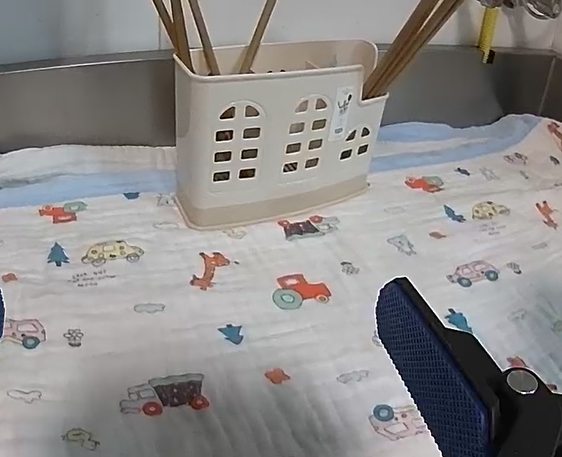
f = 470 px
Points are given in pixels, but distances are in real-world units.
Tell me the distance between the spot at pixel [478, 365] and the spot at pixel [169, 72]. 41.6 cm
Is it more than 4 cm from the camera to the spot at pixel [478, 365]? yep
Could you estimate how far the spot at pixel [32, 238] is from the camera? 35.7 cm
